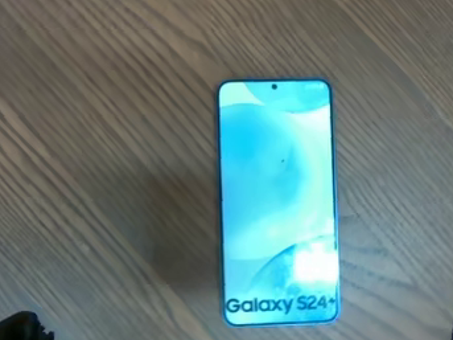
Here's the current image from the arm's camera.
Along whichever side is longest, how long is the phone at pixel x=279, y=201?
Around 15.8 cm
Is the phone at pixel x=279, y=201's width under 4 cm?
No
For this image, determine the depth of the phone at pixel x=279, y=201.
Around 27.7 cm
